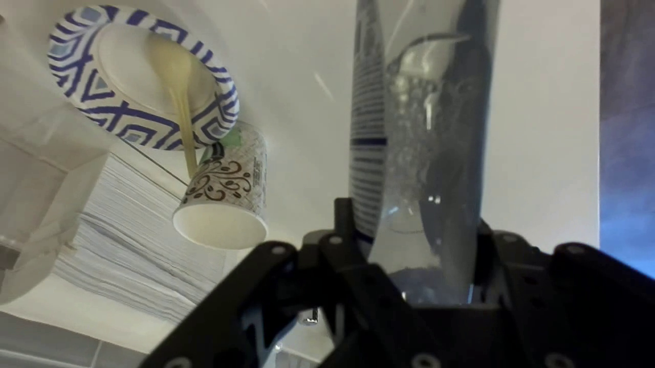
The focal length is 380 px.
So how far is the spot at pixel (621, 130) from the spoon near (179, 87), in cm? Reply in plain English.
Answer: Just about 177 centimeters.
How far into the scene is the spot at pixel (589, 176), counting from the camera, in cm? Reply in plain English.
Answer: Estimated at 46 centimeters.
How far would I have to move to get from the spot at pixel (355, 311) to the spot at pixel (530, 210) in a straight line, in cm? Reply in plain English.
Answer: Just about 51 centimeters.
